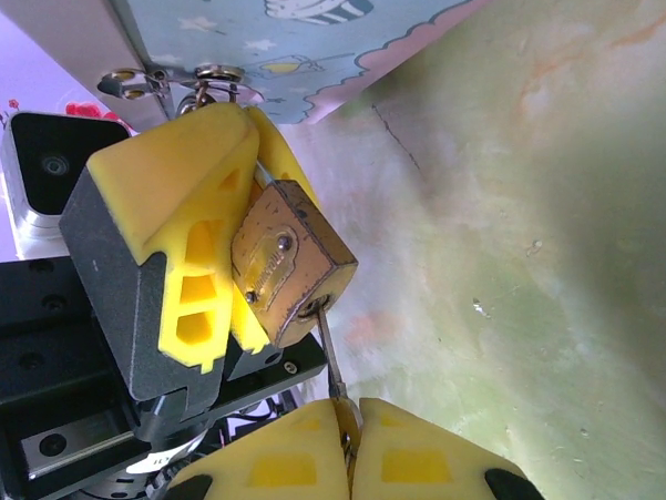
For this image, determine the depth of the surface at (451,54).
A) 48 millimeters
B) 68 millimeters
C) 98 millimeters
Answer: C
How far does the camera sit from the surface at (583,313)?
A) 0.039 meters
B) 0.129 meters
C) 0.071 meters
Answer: C
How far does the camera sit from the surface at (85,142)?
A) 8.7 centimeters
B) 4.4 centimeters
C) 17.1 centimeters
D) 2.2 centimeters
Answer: C
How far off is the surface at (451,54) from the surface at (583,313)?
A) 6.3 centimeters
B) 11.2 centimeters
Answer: A
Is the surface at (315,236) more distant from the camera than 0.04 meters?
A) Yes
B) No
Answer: A
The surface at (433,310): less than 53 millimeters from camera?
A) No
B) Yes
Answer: A
